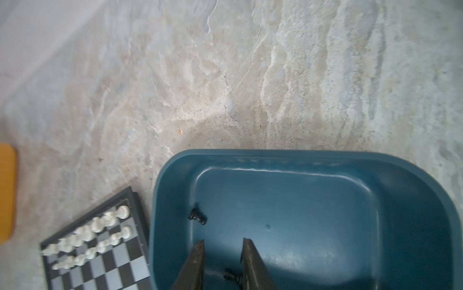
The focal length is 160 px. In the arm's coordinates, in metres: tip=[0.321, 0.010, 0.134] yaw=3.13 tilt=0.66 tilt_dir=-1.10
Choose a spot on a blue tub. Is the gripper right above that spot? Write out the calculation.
Blue tub: at (348, 220)
Going straight down, the gripper lands at: (254, 208)
Gap right in the image ≈ 0.101 m
Gap up in the image ≈ -0.005 m
Image right, in the arm's axes = (cos(yaw), sin(yaw)) = (cos(3.13), sin(3.13)) = (-1.000, 0.012)
Image up, in the arm's axes = (-sin(yaw), cos(yaw)) = (-0.012, -1.000)
Move = gap right * image right + gap up * image up = 0.101 * (-1.000, 0.012) + (-0.005) * (-0.012, -1.000) = (-0.101, 0.006) m
New position = tip + move = (0.321, 0.010) + (-0.101, 0.006) = (0.220, 0.016) m
Length of the move = sqrt((-0.101)^2 + 0.006^2) = 0.101 m
Lined up (within 0.02 m)? 0.101 >= 0.02, so no
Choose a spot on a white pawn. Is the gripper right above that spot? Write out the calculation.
White pawn: at (97, 226)
Going straight down, the gripper lands at: (254, 208)
Gap right in the image ≈ -0.248 m
Gap up in the image ≈ -0.035 m
Image right, in the arm's axes = (cos(yaw), sin(yaw)) = (cos(3.13), sin(3.13)) = (-1.000, 0.012)
Image up, in the arm's axes = (-sin(yaw), cos(yaw)) = (-0.012, -1.000)
Move = gap right * image right + gap up * image up = -0.248 * (-1.000, 0.012) + (-0.035) * (-0.012, -1.000) = (0.248, 0.032) m
New position = tip + move = (0.321, 0.010) + (0.248, 0.032) = (0.569, 0.042) m
Length of the move = sqrt(0.248^2 + 0.032^2) = 0.250 m
Lined up (within 0.02 m)? 0.250 >= 0.02, so no
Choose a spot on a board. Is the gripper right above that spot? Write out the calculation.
Board: at (118, 270)
Going straight down, the gripper lands at: (254, 208)
Gap right in the image ≈ -0.207 m
Gap up in the image ≈ -0.095 m
Image right, in the arm's axes = (cos(yaw), sin(yaw)) = (cos(3.13), sin(3.13)) = (-1.000, 0.012)
Image up, in the arm's axes = (-sin(yaw), cos(yaw)) = (-0.012, -1.000)
Move = gap right * image right + gap up * image up = -0.207 * (-1.000, 0.012) + (-0.095) * (-0.012, -1.000) = (0.208, 0.093) m
New position = tip + move = (0.321, 0.010) + (0.208, 0.093) = (0.529, 0.103) m
Length of the move = sqrt(0.208^2 + 0.093^2) = 0.228 m
Lined up (within 0.02 m)? 0.228 >= 0.02, so no
